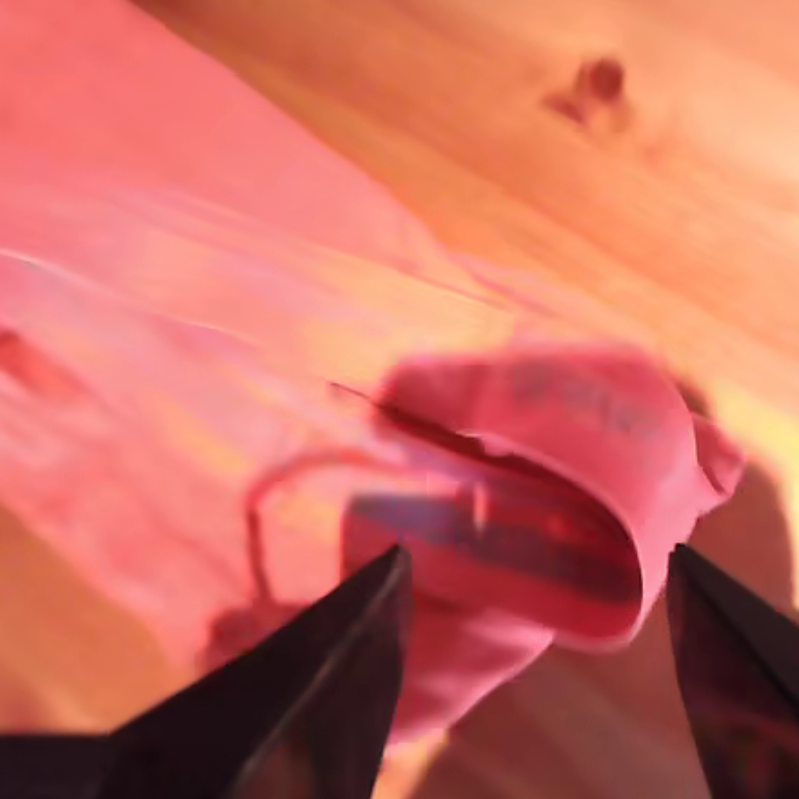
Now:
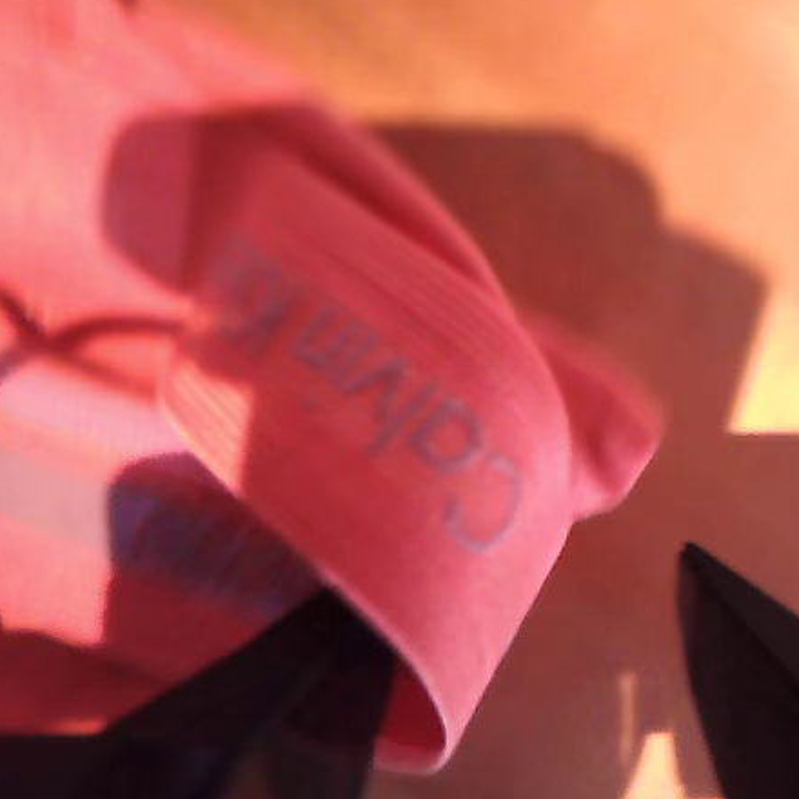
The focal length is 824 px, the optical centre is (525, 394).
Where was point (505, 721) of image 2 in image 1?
[671, 647]
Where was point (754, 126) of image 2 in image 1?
[795, 280]
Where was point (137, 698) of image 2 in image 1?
[453, 627]
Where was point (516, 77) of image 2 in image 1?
[651, 265]
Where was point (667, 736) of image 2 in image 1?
hidden
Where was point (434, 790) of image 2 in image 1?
[630, 692]
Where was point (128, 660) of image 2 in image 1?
[447, 604]
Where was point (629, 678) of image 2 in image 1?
hidden
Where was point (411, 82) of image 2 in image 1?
[591, 273]
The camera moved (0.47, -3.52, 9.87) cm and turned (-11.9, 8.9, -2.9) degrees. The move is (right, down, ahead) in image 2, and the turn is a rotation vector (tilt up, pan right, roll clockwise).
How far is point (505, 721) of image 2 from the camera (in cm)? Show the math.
Same point in image 1: (671, 647)
Lens distortion: small
Without the rotation = (671, 647) rotated by (11.9, -8.9, 2.9) degrees = (530, 470)
Shift in y = 470 − 721 = -251 px
Pixels from centre = 470 − 394 = 76 px
Depth = (focal length × move down − pixels from centre × move ahead) / shift = (824 × (-3.52) − 76 × 9.87) / (-251) = (-2900.48 − 750.12) / (-251) = -3650.6 / (-251) = 14.5 cm
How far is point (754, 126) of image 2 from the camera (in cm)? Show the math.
Same point in image 1: (795, 280)
Lens distortion: small
Without the rotation = (795, 280) rotated by (11.9, -8.9, 2.9) degrees = (678, 117)
Shift in x = 678 − 754 = -76 px
Pixels from centre = 678 − 525 = 153 px
Depth = (focal length × move right − pixels from centre × move ahead) / shift = (824 × 0.47 − 153 × 9.87) / (-76) = (387.28 − 1510.11) / (-76) = -1122.83 / (-76) = 14.8 cm
